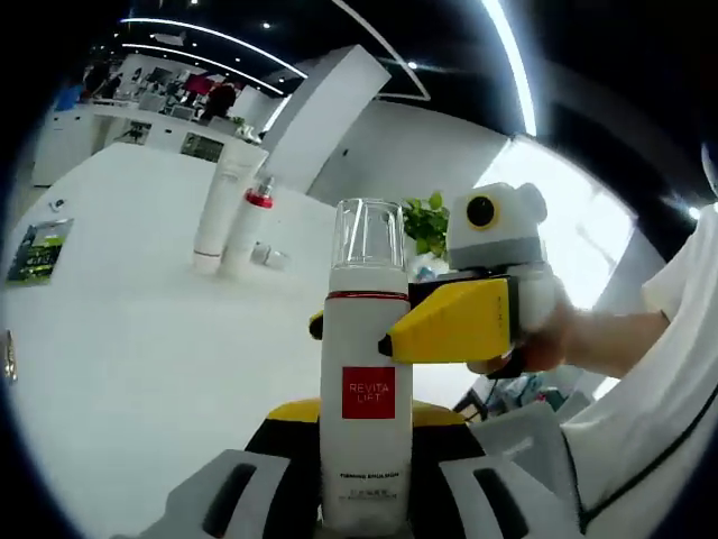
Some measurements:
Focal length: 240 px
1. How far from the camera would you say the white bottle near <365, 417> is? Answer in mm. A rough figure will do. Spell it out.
sixty-four millimetres
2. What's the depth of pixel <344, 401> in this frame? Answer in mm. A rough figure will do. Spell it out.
sixty-six millimetres
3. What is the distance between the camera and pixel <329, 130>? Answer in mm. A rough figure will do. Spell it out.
two thousand two hundred seventy-three millimetres
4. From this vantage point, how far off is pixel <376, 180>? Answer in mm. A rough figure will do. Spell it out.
two thousand eight hundred forty-one millimetres
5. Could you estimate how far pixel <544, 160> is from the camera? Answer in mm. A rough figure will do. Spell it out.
one thousand seven hundred thirteen millimetres
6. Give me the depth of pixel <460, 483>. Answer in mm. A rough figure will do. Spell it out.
forty-six millimetres
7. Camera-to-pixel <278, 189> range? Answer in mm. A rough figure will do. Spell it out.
nine hundred eighty-three millimetres
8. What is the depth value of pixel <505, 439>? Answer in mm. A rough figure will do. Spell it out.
two hundred six millimetres
